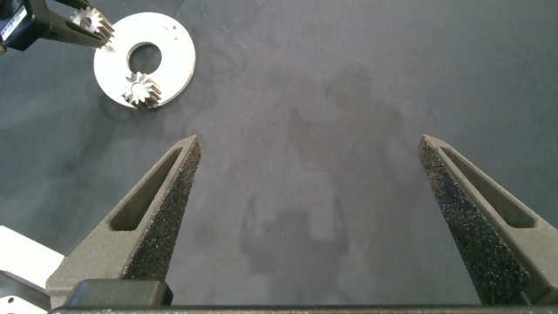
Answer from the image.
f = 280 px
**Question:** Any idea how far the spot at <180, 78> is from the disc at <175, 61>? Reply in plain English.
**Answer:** The estimated distance from the disc at <175, 61> to the spot at <180, 78> is 0.025 m.

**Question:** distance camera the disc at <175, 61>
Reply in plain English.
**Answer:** The disc at <175, 61> appears at a camera distance of 0.380 m.

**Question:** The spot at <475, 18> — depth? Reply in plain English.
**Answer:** The scene depth at the spot at <475, 18> is 0.386 m.

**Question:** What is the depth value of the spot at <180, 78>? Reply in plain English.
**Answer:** The estimated depth of the spot at <180, 78> from the camera is 0.376 m.

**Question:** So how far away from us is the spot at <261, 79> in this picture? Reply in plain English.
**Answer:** From the viewpoint of this photo, the spot at <261, 79> is 0.380 m away.

